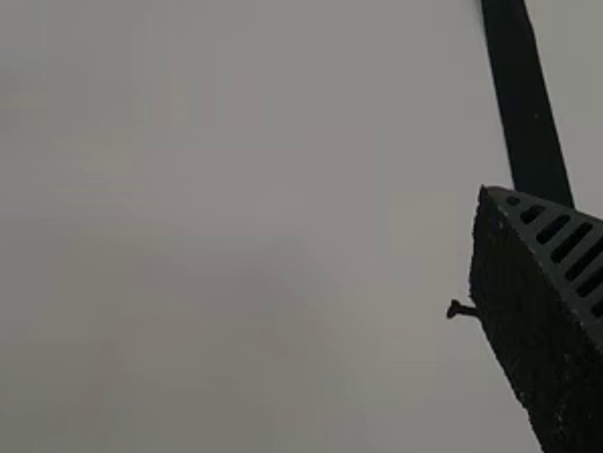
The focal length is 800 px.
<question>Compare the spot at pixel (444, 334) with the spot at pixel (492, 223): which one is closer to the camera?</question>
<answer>That's the spot at pixel (492, 223).</answer>
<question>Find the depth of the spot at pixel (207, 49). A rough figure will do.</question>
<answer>Roughly 40 centimeters from the viewpoint.</answer>
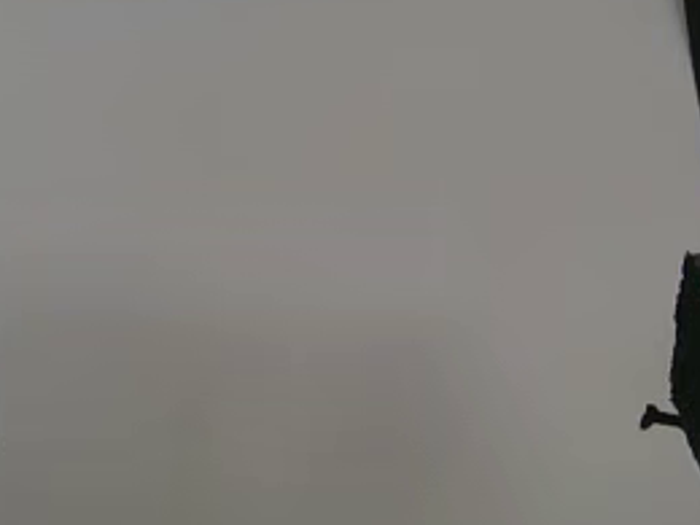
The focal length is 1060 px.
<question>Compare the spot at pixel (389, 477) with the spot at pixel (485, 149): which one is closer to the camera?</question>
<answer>That's the spot at pixel (389, 477).</answer>
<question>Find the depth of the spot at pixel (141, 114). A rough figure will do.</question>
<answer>Roughly 40 centimeters from the viewpoint.</answer>
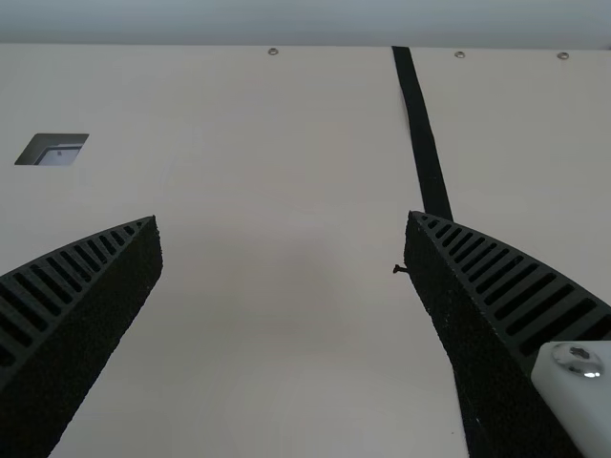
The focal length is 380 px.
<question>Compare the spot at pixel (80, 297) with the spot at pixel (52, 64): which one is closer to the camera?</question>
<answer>That's the spot at pixel (80, 297).</answer>
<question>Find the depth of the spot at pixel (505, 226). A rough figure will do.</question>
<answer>Roughly 34 centimeters from the viewpoint.</answer>
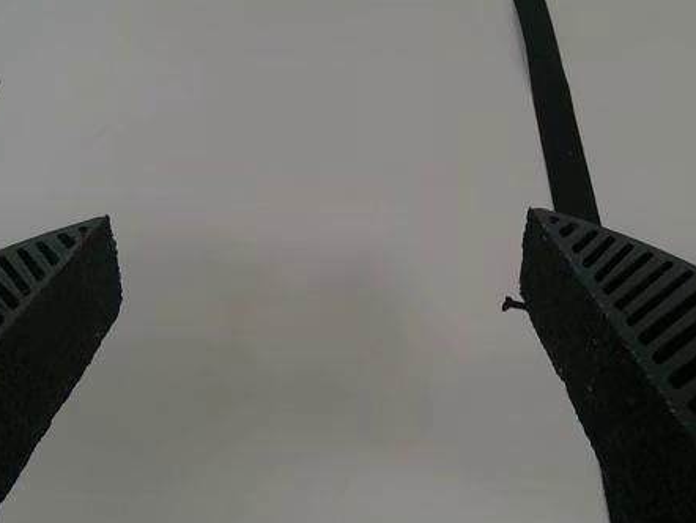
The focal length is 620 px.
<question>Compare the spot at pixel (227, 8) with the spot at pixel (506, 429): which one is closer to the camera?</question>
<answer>That's the spot at pixel (506, 429).</answer>
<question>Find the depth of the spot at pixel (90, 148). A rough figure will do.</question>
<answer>Roughly 38 centimeters from the viewpoint.</answer>
